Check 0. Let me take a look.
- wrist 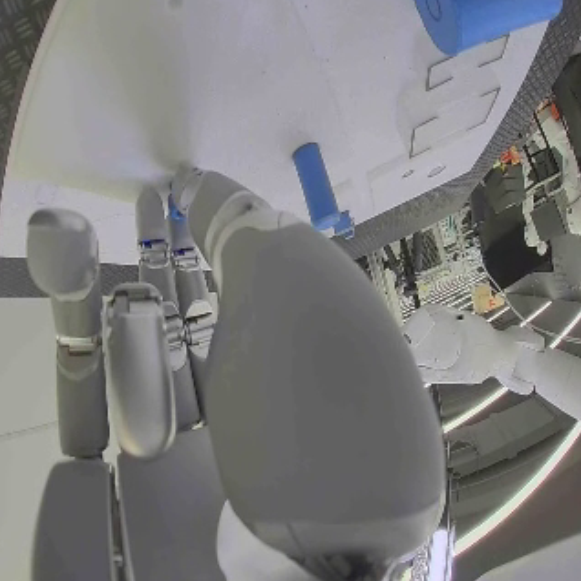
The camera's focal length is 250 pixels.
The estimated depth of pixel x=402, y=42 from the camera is 92 millimetres.
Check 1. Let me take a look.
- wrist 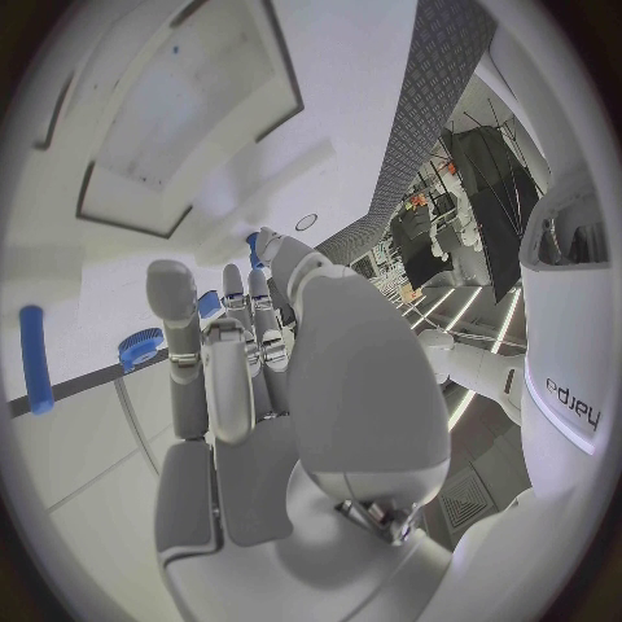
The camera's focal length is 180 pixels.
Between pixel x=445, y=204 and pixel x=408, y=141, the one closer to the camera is pixel x=408, y=141.
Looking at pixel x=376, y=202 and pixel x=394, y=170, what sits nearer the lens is pixel x=394, y=170.
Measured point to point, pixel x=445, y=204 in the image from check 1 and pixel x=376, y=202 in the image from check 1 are 2258 millimetres apart.
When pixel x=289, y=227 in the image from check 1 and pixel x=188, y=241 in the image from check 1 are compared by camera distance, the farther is pixel x=289, y=227 in the image from check 1.
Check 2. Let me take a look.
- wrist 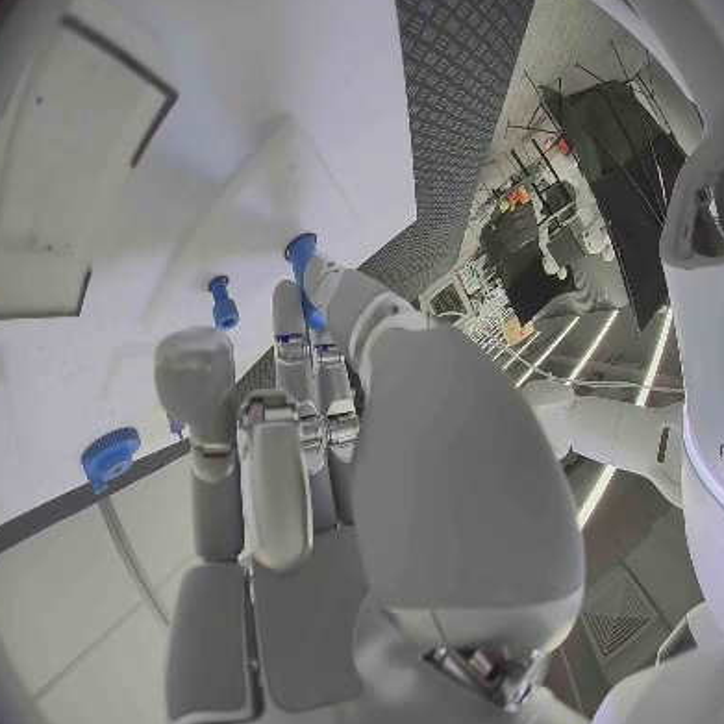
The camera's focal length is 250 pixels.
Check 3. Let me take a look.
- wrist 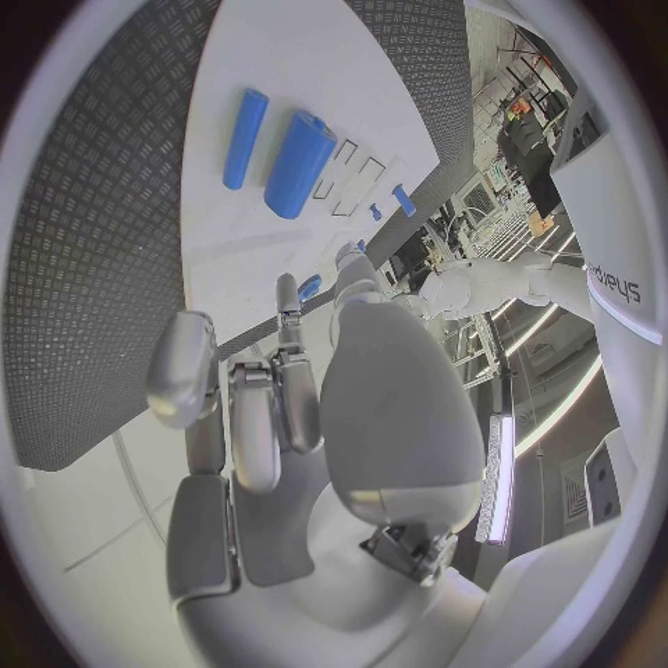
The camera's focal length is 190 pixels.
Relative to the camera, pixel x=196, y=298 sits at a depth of 181 millimetres.
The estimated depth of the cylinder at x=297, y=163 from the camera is 101 millimetres.
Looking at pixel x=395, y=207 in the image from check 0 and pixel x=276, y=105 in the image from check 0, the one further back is pixel x=395, y=207 in the image from check 0.
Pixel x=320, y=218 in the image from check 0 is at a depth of 130 millimetres.
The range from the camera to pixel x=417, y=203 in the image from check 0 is 384 millimetres.
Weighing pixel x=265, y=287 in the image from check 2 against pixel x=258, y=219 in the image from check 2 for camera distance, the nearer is pixel x=258, y=219 in the image from check 2.
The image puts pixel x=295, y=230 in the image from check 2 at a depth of 133 millimetres.
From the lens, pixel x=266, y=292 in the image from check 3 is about 298 millimetres away.
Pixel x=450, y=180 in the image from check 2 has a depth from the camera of 195 millimetres.
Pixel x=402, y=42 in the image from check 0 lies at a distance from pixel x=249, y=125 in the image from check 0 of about 87 millimetres.
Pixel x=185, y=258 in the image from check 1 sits 104 millimetres from the camera.
